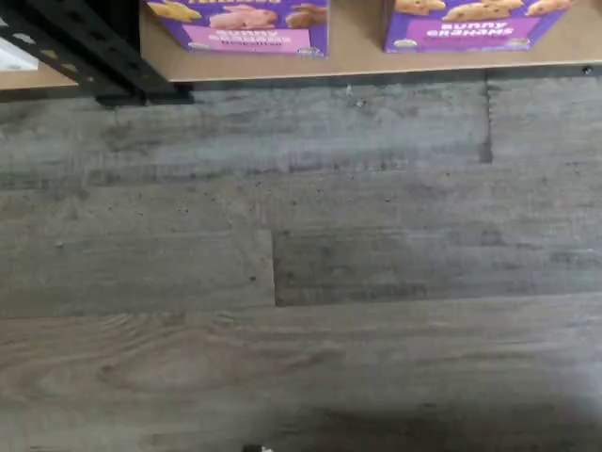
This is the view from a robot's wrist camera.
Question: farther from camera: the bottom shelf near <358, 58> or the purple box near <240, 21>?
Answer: the bottom shelf

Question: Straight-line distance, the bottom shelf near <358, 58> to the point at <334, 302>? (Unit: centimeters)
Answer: 25.4 centimetres

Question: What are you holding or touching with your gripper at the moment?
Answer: I can't see anything being held or touched by my gripper.

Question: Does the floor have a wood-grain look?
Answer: Yes, the floor has a wood-grain pattern.

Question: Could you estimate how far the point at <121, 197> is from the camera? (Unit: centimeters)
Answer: 63.4 centimetres

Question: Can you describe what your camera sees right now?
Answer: Most of the view is a floor of grey-brown wood-look planks. Along the top is the edge of a tan shelf with a black metal upright on the left. Two purple boxes labelled as bunny grahams stand on the shelf, partly cut off by the top of the view.

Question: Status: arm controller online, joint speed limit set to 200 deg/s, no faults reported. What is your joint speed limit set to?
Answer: 200 deg/s

